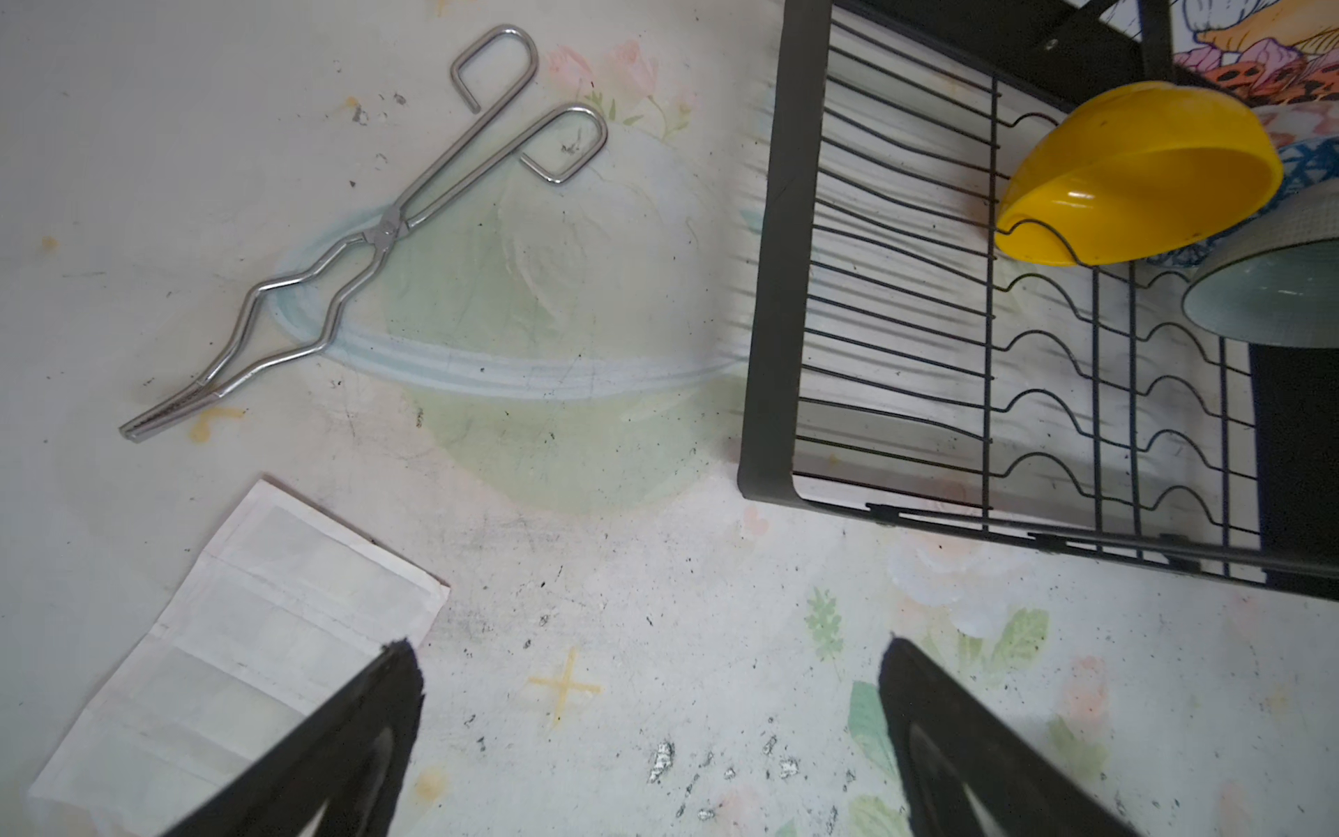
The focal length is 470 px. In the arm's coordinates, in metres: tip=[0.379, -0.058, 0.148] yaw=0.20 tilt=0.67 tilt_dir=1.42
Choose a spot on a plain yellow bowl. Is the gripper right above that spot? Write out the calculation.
Plain yellow bowl: at (1123, 193)
Going straight down, the gripper lands at: (574, 565)
Error right in the picture ≈ 0.319 m
Error up in the picture ≈ 0.195 m
Picture right, in the arm's axes = (cos(yaw), sin(yaw)) = (cos(0.20), sin(0.20)) = (0.980, 0.199)
Picture up, in the arm's axes = (-sin(yaw), cos(yaw)) = (-0.199, 0.980)
Move = error right * picture right + error up * picture up = 0.319 * (0.980, 0.199) + 0.195 * (-0.199, 0.980) = (0.274, 0.255) m
Target = tip + move = (0.379, -0.058) + (0.274, 0.255) = (0.653, 0.197) m
Distance to move = sqrt(0.274^2 + 0.255^2) = 0.374 m
Lined up (within 0.02 m)? 0.374 >= 0.02, so no
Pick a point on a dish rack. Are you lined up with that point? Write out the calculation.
Dish rack: at (973, 367)
Going straight down, the gripper lands at: (574, 565)
Error right in the picture ≈ 0.251 m
Error up in the picture ≈ 0.103 m
Picture right, in the arm's axes = (cos(yaw), sin(yaw)) = (cos(0.20), sin(0.20)) = (0.980, 0.199)
Picture up, in the arm's axes = (-sin(yaw), cos(yaw)) = (-0.199, 0.980)
Move = error right * picture right + error up * picture up = 0.251 * (0.980, 0.199) + 0.103 * (-0.199, 0.980) = (0.225, 0.151) m
Target = tip + move = (0.379, -0.058) + (0.225, 0.151) = (0.604, 0.093) m
Distance to move = sqrt(0.225^2 + 0.151^2) = 0.271 m
Lined up (within 0.02 m)? 0.271 >= 0.02, so no
